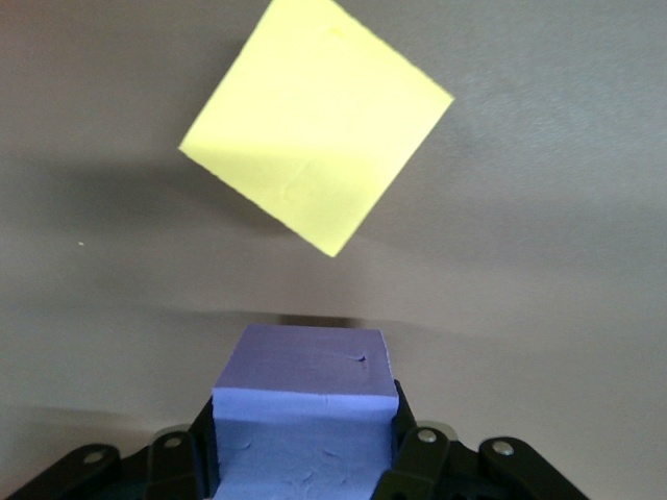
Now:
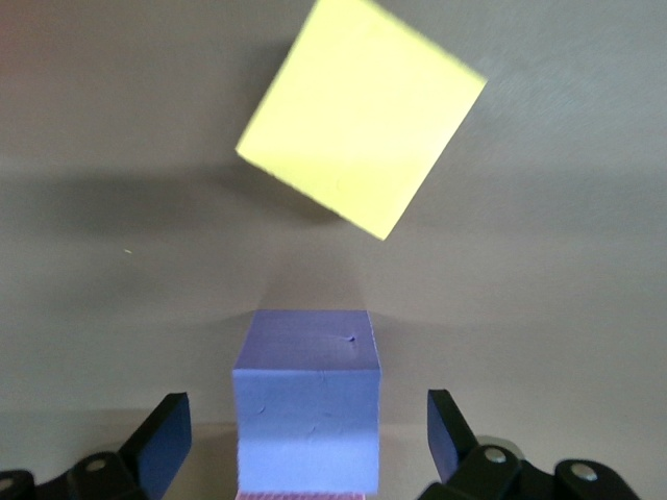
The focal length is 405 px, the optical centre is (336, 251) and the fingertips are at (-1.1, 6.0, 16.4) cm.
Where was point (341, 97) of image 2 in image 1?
[294, 100]
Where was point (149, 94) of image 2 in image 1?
[116, 82]
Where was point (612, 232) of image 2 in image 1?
[594, 270]
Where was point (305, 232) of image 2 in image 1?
[271, 240]
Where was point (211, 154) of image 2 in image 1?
[174, 150]
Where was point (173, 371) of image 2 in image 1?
[138, 376]
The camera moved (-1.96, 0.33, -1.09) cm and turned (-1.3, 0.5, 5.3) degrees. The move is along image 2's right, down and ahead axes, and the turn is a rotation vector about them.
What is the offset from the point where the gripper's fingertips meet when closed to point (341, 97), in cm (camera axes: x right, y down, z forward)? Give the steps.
Match in image 1: (294, 100)
Lens distortion: small
With the camera's turn undone = (294, 100) rotated by (1.3, -0.5, -5.3) degrees = (276, 94)
Disparity in x = 276 − 341 = -65 px
Pixels from centre = 276 − 336 = -60 px
Depth = (focal length × move right − pixels from centre × move ahead) / disparity = (405 × (-1.96) − (-60) × (-1.09)) / (-65) = (-793.8 − 65.4) / (-65) = -859.2 / (-65) = 13.2 cm
Right of the camera = (x − centre x) × depth / focal length = (341 − 336) × 13.2 / 405 = 0.2 cm
Down from the camera = (y − centre y) × depth / focal length = (97 − 251) × 13.2 / 405 = -5.0 cm
From the fingertips = (right, down, depth) − fingertips = (0.2, -5.0, 13.2) − (-1.1, 6.0, 16.4) = (1.3, -11.0, -3.2) cm
Is that point where the fingertips would close? no
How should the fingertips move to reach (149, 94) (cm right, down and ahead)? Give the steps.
Match in image 1: (116, 82)
Lens distortion: small
With the camera's turn undone = (116, 82) rotated by (1.3, -0.5, -5.3) degrees = (94, 92)
Disparity in x = 94 − 149 = -55 px
Pixels from centre = 94 − 336 = -242 px
Depth = (focal length × move right − pixels from centre × move ahead) / disparity = (405 × (-1.96) − (-242) × (-1.09)) / (-55) = (-793.8 − 263.78) / (-55) = -1057.58 / (-55) = 19.2 cm
Right of the camera = (x − centre x) × depth / focal length = (149 − 336) × 19.2 / 405 = -8.9 cm
Down from the camera = (y − centre y) × depth / focal length = (94 − 251) × 19.2 / 405 = -7.4 cm
From the fingertips = (right, down, depth) − fingertips = (-8.9, -7.4, 19.2) − (-1.1, 6.0, 16.4) = (-7.8, -13.4, 2.8) cm
Is that point where the fingertips would close? no
